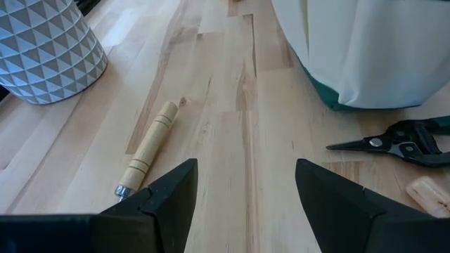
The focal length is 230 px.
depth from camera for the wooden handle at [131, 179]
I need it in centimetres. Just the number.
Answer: 18.7
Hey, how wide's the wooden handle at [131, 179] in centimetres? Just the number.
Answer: 1.6
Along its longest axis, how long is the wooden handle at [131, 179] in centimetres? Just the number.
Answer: 9.0
